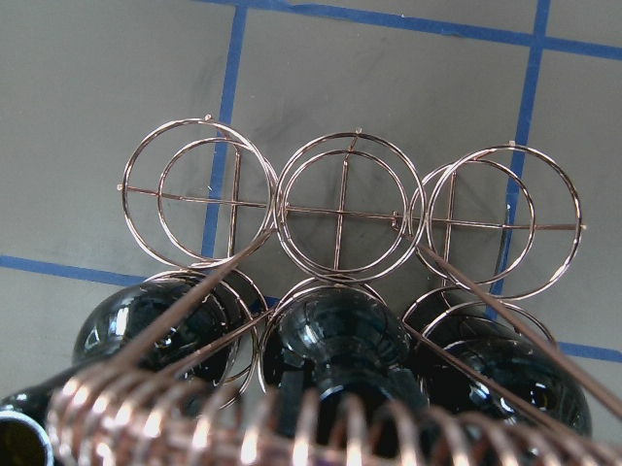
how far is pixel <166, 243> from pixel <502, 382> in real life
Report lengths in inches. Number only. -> 10.8
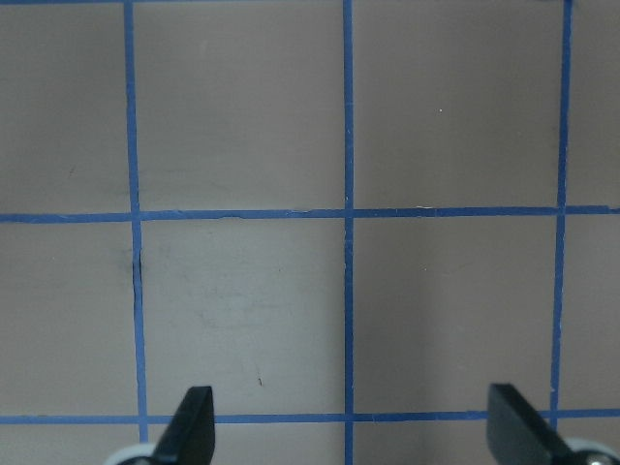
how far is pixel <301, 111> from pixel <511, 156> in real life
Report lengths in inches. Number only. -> 9.5
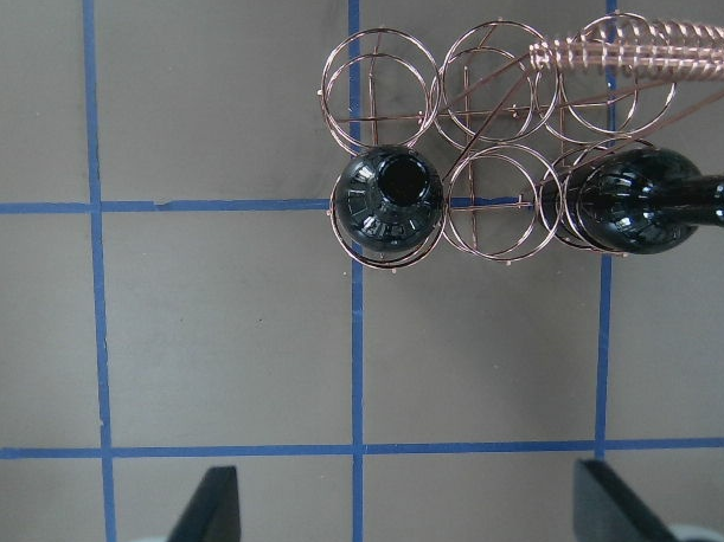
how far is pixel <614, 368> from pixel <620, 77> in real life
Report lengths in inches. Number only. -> 11.0
